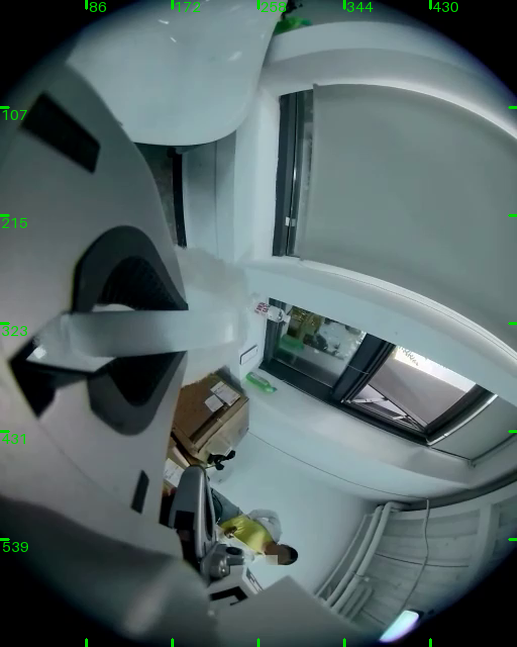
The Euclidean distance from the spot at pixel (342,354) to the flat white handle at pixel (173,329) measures 1.035 m.
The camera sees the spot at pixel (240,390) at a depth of 1.082 m.
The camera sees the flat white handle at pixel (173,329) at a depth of 0.086 m.
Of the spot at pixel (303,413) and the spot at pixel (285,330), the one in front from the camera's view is the spot at pixel (303,413).
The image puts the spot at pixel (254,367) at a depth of 1.121 m.
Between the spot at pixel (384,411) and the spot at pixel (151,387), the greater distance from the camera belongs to the spot at pixel (384,411).
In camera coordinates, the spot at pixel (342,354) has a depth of 0.912 m.
